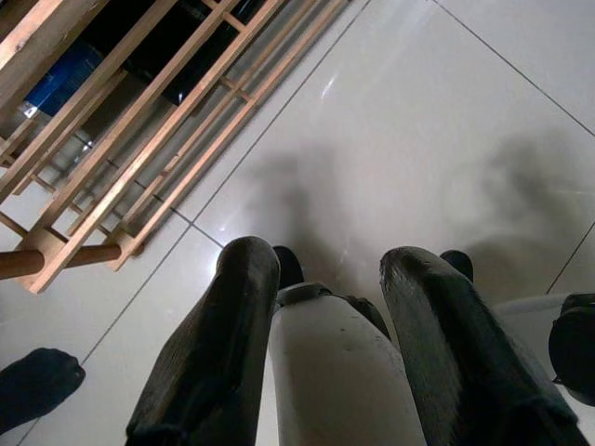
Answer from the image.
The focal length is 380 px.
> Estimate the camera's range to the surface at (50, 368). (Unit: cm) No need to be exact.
The depth is 56 centimetres.
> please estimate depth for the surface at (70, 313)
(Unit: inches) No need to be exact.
Somewhere near 25 inches.
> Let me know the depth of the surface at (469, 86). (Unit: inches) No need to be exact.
Roughly 26 inches from the viewpoint.
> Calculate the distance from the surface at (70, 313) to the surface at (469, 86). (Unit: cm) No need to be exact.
They're about 79 centimetres apart.
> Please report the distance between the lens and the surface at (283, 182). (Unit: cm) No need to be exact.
It's roughly 64 centimetres from the lens.
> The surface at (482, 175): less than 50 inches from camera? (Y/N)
Y.
